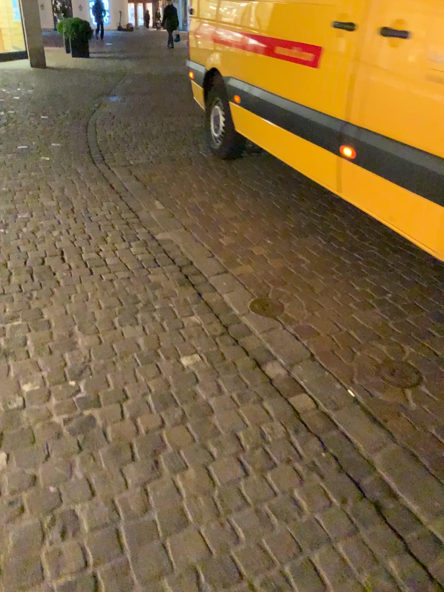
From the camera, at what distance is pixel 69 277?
8.87 feet

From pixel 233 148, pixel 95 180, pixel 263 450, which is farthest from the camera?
pixel 233 148

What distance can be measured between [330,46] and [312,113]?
0.41 m

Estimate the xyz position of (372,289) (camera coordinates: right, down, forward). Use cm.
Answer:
(82, 0, 269)

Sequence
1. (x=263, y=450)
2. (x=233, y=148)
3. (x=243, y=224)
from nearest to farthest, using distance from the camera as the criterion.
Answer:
1. (x=263, y=450)
2. (x=243, y=224)
3. (x=233, y=148)

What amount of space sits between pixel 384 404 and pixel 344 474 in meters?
0.41

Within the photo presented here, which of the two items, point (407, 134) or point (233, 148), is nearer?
point (407, 134)

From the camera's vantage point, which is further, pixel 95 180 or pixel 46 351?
pixel 95 180

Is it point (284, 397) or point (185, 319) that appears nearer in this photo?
point (284, 397)

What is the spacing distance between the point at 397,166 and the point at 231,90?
2.43 m

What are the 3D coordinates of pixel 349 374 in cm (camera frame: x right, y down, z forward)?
(54, 36, 208)

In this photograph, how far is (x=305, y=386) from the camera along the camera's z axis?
2.01 m

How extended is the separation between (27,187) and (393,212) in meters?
2.92

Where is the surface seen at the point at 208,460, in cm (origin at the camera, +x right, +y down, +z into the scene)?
(-4, 57, 164)

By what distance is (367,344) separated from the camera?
2256 millimetres

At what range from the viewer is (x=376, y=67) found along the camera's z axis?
249 cm

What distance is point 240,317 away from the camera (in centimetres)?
245

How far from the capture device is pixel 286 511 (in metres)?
1.48

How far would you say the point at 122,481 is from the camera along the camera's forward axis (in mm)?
1549

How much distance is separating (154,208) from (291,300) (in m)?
1.61

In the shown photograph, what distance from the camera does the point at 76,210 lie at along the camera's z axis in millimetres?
3635

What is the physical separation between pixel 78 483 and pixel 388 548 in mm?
935

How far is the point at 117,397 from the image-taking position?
1881mm
